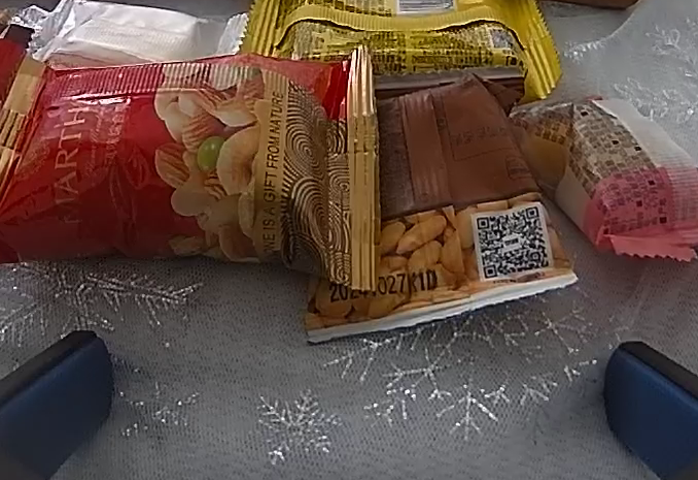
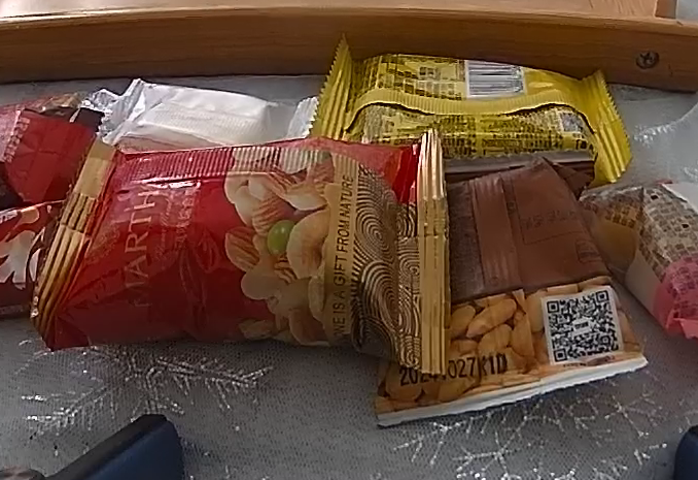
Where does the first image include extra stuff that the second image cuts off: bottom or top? bottom
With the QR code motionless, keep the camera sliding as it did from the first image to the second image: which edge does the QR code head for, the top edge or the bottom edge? the bottom edge
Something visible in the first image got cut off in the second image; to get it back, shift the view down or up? down
